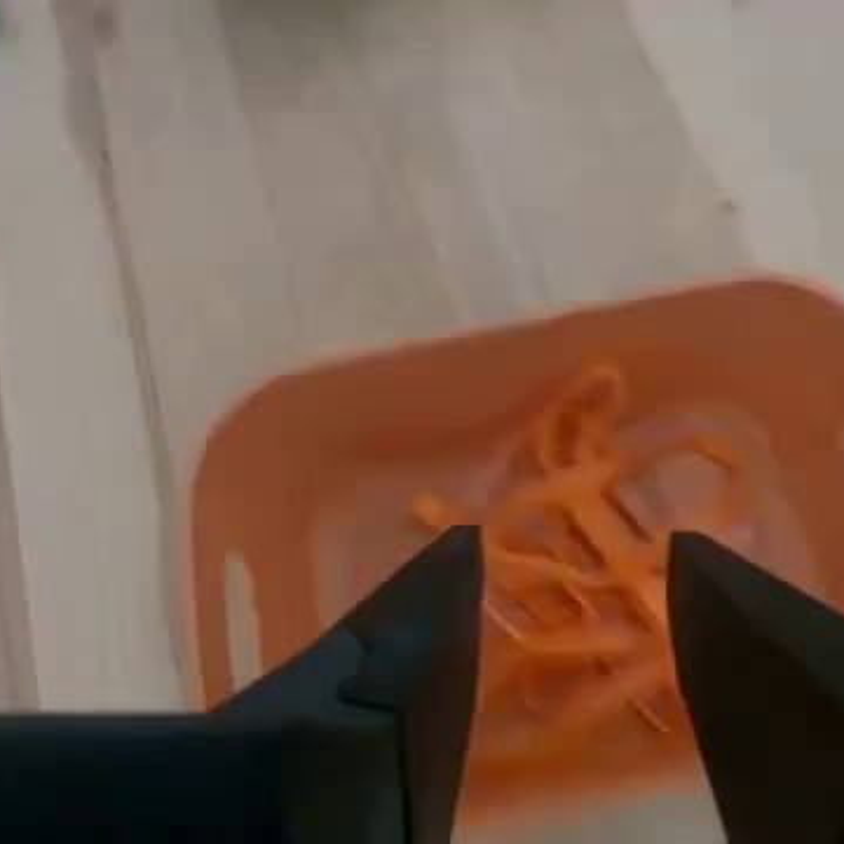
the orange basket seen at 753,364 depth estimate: 19.2 cm
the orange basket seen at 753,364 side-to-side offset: right by 5.1 cm
